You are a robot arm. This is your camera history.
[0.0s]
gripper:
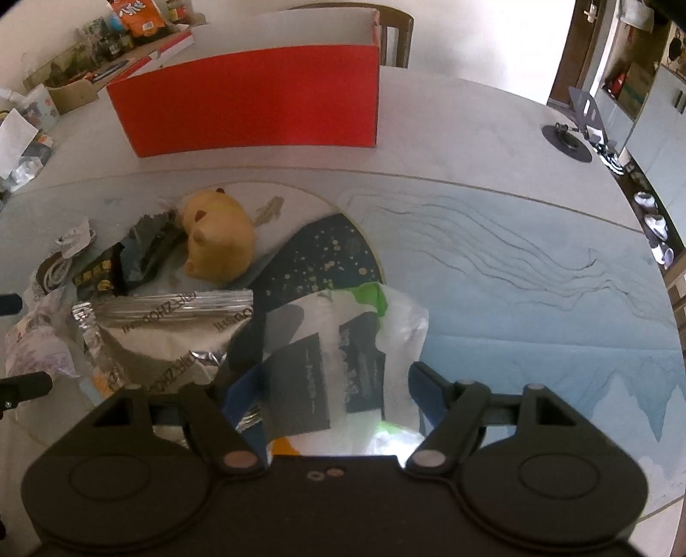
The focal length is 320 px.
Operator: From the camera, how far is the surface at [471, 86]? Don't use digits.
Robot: three hundred eighty-one millimetres
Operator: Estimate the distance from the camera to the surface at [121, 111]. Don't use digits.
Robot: two hundred forty-four millimetres
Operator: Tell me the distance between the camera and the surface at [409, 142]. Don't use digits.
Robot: two hundred ninety-four millimetres
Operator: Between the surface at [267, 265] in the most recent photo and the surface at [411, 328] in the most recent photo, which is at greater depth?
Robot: the surface at [267, 265] in the most recent photo
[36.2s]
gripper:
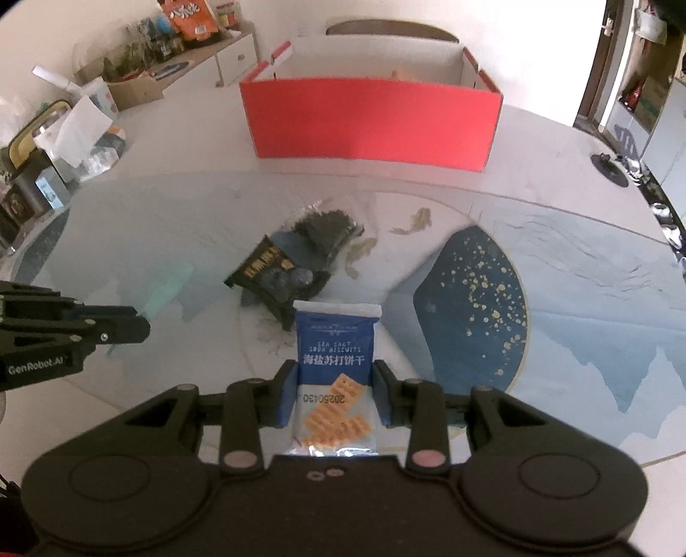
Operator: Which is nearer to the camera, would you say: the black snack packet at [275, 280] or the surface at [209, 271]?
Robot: the black snack packet at [275, 280]
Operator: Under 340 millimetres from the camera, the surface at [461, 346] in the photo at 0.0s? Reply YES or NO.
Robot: YES
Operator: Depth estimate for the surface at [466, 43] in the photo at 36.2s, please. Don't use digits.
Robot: eight hundred two millimetres
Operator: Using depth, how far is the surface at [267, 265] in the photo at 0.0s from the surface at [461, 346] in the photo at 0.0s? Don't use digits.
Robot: one hundred forty-one millimetres
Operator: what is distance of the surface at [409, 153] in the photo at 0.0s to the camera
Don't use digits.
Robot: two hundred eighty-four millimetres
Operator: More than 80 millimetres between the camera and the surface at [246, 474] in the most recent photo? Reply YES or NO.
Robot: NO
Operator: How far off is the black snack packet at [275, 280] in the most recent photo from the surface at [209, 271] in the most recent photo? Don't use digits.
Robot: eighty-eight millimetres
